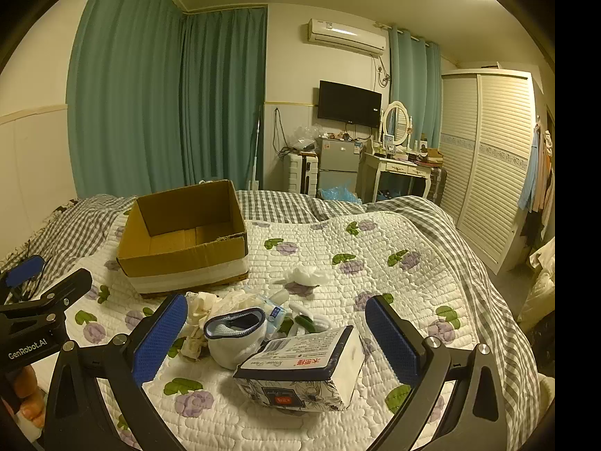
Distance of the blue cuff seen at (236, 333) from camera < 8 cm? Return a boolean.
False

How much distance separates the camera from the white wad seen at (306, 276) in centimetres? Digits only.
34.8

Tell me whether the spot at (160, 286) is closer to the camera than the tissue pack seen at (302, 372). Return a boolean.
False

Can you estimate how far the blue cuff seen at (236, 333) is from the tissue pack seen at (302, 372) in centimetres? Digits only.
6.7

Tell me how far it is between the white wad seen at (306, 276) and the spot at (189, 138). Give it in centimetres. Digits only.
224.5

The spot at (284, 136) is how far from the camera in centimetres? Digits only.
209.1

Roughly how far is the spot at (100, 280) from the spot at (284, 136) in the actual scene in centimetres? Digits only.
213.6

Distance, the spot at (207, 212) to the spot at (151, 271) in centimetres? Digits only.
21.4

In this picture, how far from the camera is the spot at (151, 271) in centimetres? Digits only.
28.6

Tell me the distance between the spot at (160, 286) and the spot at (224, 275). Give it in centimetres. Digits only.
11.4

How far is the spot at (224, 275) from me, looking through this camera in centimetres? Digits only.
35.0

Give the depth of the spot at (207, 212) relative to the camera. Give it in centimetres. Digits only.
46.8

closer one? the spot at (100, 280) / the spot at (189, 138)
spot at (100, 280)

